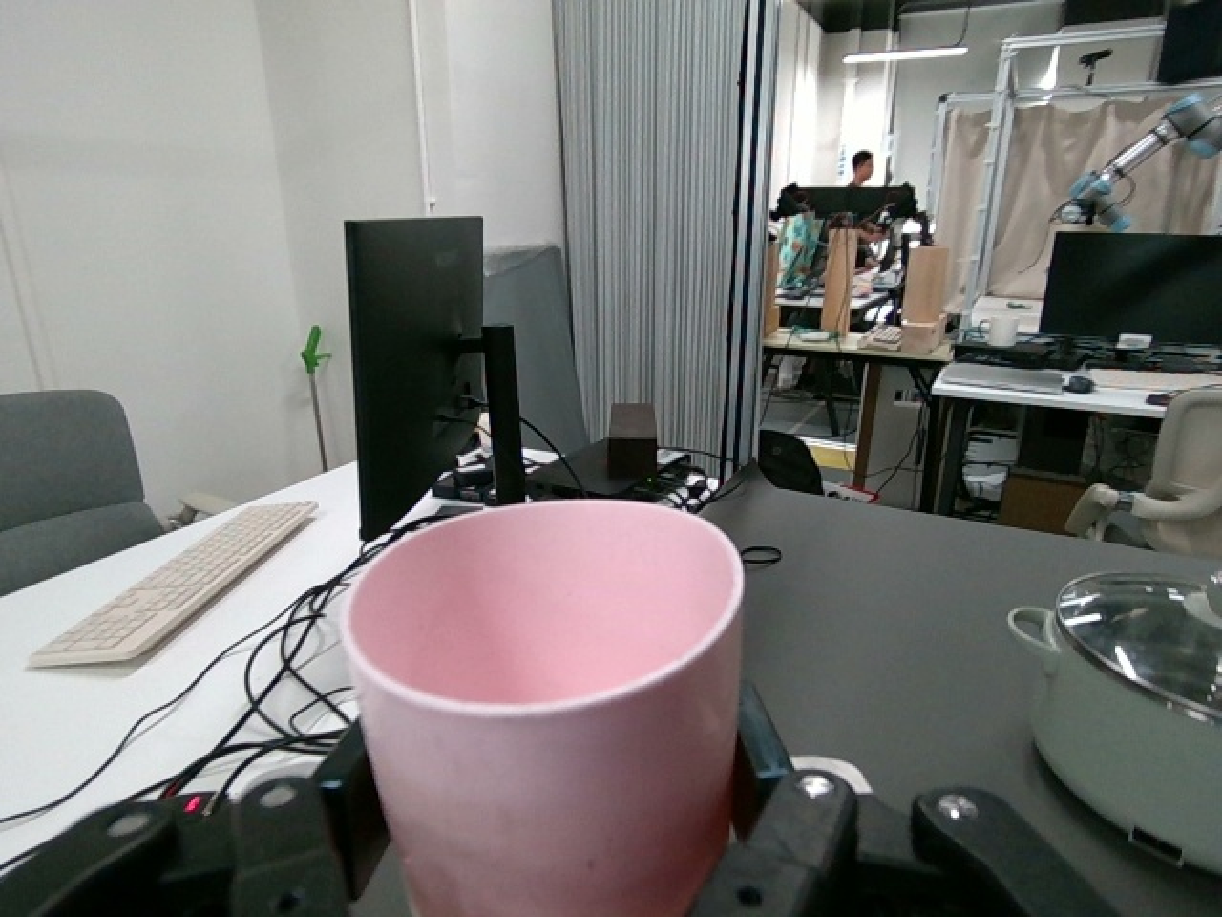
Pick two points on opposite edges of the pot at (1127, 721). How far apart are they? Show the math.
Real span ≈ 21.3 cm
Opposite edges: (1115, 574), (1115, 824)
Span in the image = 824 − 574 = 250 px
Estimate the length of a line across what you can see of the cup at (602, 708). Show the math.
Real span ≈ 5.6 cm
Opposite edges: (359, 708), (736, 708)
Span in the image = 736 − 359 = 377 px
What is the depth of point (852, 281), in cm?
277.7
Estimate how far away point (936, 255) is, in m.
2.464
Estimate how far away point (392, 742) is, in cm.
10.3
